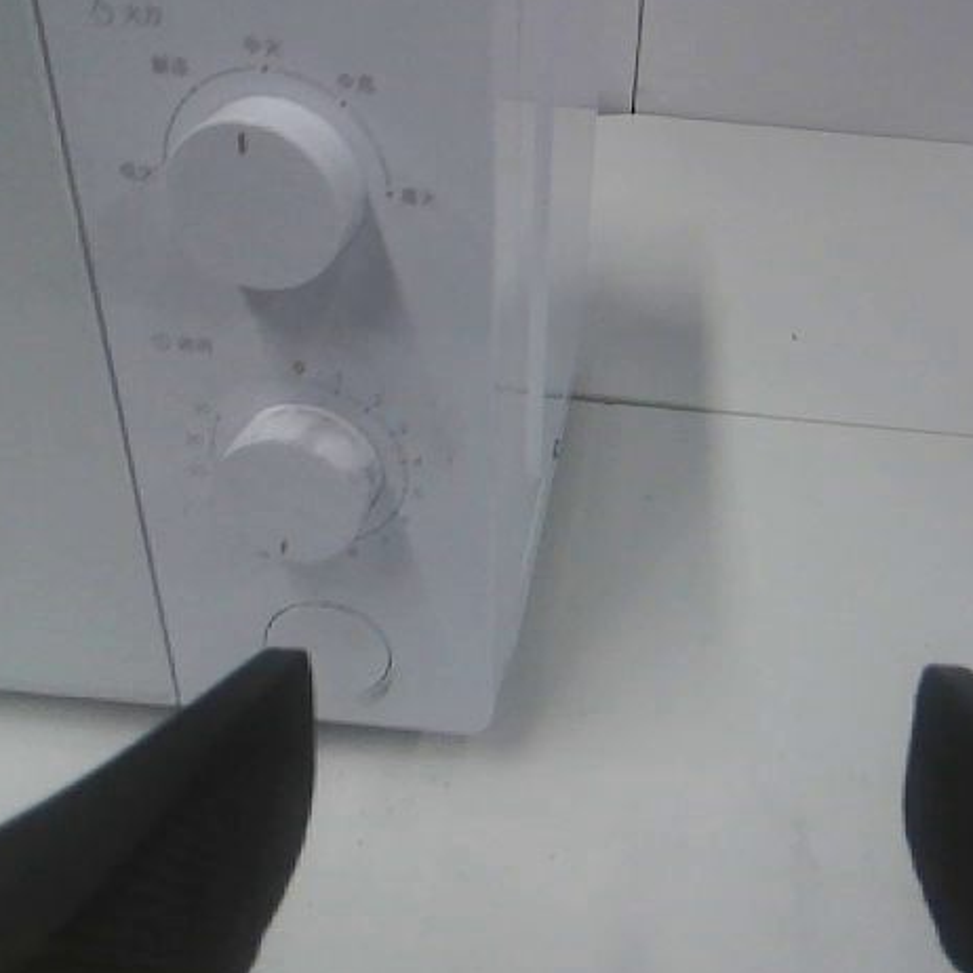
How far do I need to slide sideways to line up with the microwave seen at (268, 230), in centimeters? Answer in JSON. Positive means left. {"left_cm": 7.1}
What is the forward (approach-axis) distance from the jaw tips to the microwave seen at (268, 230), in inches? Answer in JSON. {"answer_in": 4.8}
